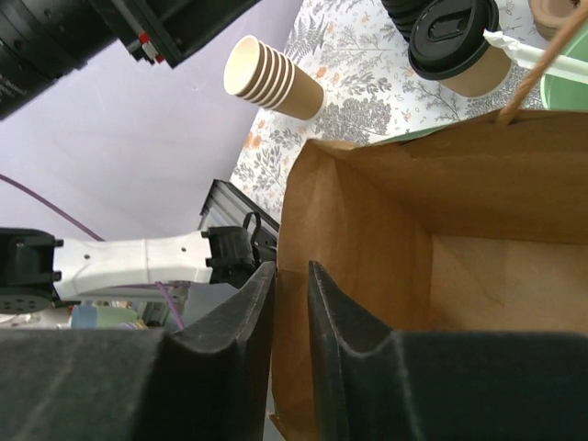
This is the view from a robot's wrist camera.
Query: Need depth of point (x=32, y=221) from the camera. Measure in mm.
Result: 668
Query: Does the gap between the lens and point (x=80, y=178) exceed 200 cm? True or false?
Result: False
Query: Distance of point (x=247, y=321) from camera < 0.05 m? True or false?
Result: False
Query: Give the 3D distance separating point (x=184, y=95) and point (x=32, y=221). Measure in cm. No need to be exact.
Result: 37
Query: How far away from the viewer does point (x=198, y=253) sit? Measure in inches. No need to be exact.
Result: 20
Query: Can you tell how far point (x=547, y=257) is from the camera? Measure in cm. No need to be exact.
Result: 30
